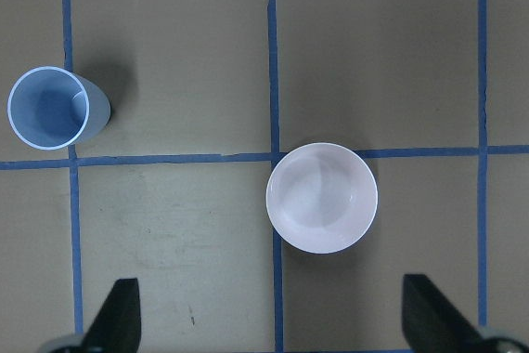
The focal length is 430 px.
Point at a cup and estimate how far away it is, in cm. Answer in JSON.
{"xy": [58, 109], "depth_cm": 49.2}
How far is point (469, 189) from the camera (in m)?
0.50
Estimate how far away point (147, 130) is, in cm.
51.0
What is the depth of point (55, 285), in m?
0.52
